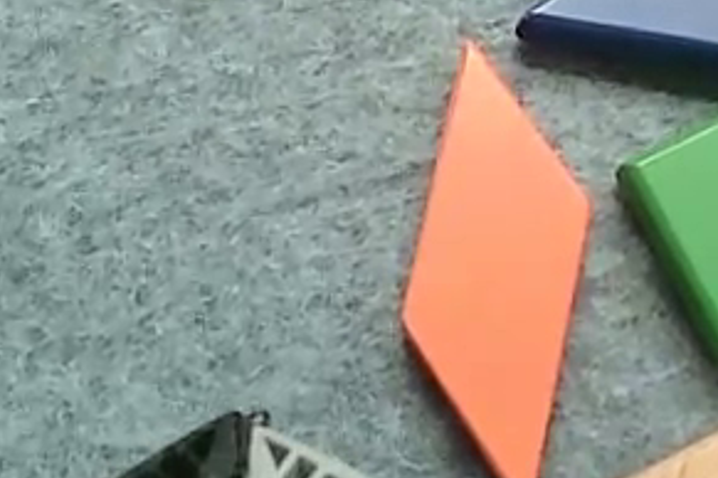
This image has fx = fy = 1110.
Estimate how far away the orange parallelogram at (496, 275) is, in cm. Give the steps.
Actual size ≈ 2.5 cm
Endpoints: (415, 259), (574, 292)
Size in pixels = sqrt((574 - 415)^2 + (292 - 259)^2) = 162 px
Depth = focal length * actual size / size in pixels = 1110 * 2.5 / 162 = 17.1 cm
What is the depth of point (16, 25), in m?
0.198
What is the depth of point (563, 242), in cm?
17.3
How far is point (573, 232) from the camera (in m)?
0.173
